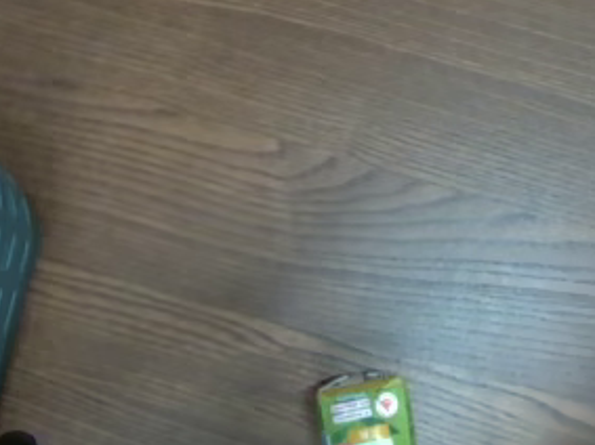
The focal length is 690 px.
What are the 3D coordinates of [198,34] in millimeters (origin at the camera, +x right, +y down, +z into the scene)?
(-68, -134, 501)

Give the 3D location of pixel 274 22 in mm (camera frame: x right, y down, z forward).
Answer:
(-14, -144, 500)

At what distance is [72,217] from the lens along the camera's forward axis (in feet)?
1.59

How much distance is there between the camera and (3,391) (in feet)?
1.54

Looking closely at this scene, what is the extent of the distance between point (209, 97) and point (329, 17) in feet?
0.34

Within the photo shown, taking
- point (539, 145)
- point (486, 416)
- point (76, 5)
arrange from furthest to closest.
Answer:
point (76, 5)
point (539, 145)
point (486, 416)

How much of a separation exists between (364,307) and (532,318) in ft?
0.38

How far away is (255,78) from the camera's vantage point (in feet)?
1.62

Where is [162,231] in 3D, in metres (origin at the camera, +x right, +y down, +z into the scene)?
(-0.088, 0.007, 0.479)

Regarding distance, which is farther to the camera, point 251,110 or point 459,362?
point 251,110

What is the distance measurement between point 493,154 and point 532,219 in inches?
2.14

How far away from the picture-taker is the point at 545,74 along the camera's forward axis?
18.98 inches

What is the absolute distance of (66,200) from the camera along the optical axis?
1.597ft

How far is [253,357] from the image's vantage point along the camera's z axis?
46.1cm

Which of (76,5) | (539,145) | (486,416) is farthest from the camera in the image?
(76,5)

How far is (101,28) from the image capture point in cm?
50.6

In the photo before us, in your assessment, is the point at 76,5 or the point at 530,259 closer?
the point at 530,259

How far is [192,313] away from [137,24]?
0.21 meters

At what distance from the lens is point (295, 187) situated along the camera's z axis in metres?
0.48

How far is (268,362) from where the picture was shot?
18.12 inches

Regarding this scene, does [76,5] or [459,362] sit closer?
[459,362]

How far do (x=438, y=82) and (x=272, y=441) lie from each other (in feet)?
0.90

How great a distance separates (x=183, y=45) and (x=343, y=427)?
286 millimetres
